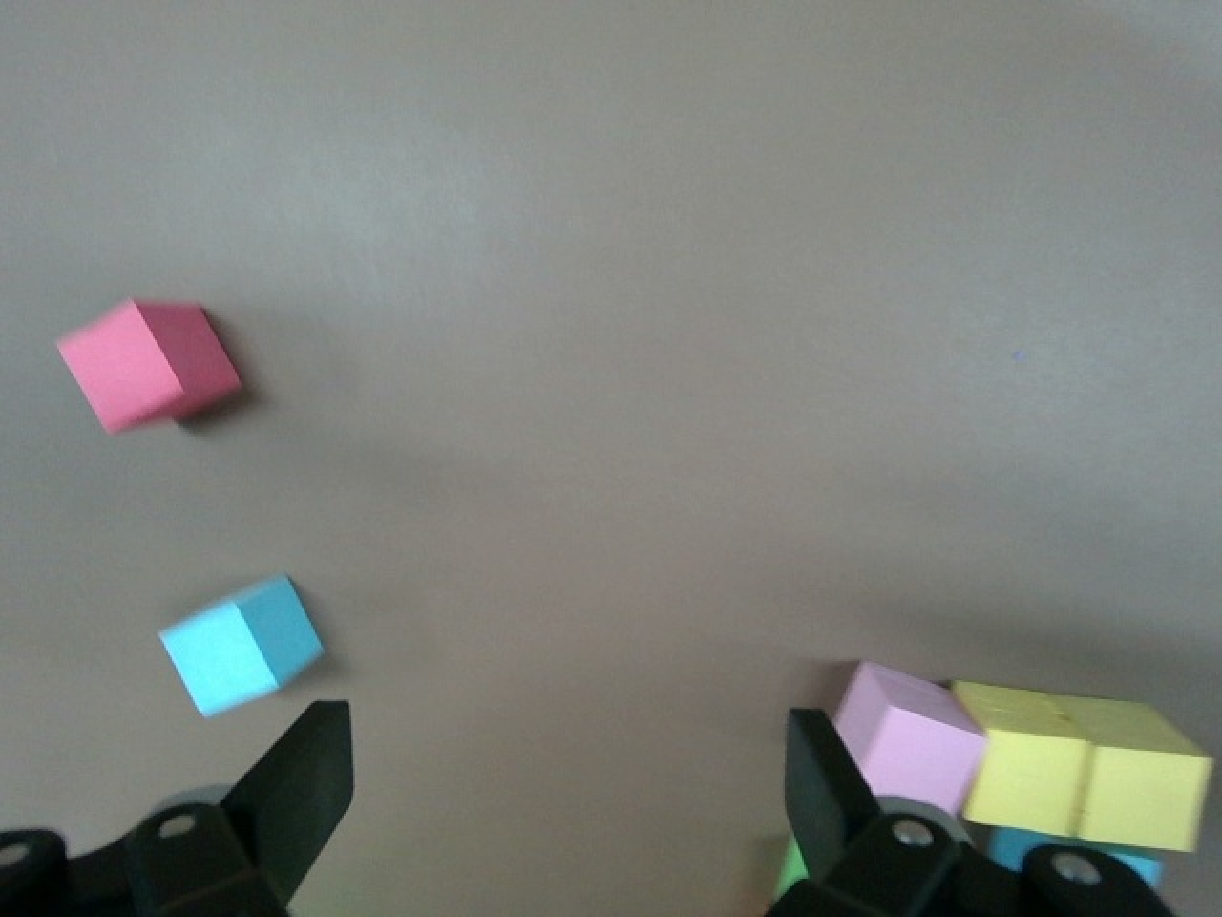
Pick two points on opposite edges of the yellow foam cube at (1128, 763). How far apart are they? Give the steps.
Actual size ~ 8.6 cm
Edge pixels: (1121, 843), (1135, 704)
Apparent size = sqrt((1135 - 1121)**2 + (843 - 704)**2) = 140 px
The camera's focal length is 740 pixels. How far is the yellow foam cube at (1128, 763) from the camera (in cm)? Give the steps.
Depth = focal length * actual size / apparent size = 740 * 8.6 / 140 = 45.5 cm
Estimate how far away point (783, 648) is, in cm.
49.2
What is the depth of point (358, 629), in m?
0.521
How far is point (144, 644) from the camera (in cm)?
54.0
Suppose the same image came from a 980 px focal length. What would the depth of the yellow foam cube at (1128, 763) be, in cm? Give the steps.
Depth = focal length * actual size / apparent size = 980 * 8.6 / 140 = 60.2 cm
